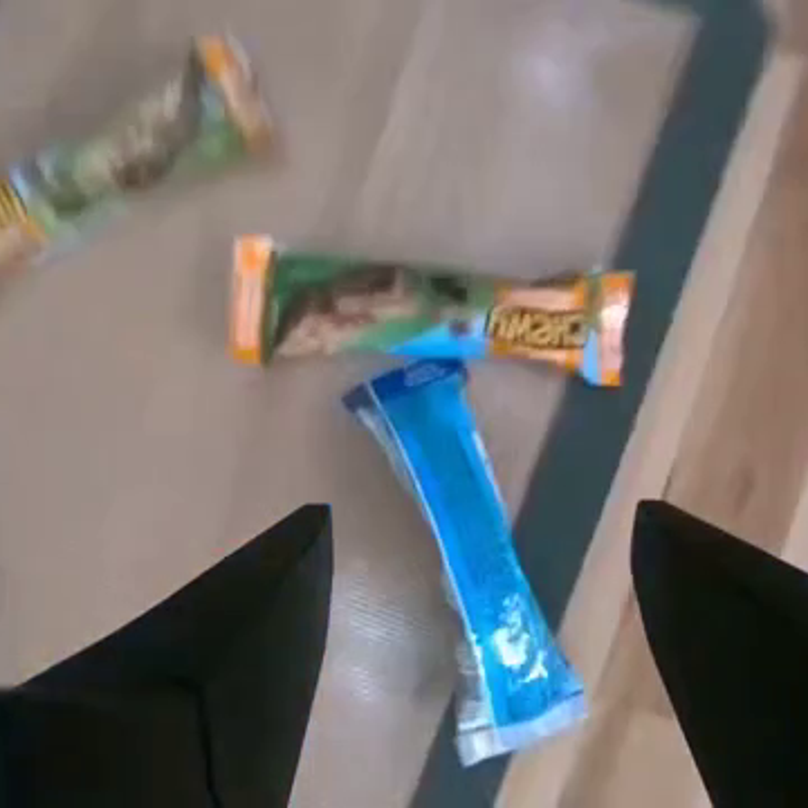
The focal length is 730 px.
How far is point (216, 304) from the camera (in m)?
0.257
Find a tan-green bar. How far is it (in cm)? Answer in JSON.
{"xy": [427, 313], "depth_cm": 23.9}
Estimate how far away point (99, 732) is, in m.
0.042
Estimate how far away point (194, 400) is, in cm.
25.5
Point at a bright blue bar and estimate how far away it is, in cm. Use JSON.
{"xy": [470, 553], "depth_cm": 22.4}
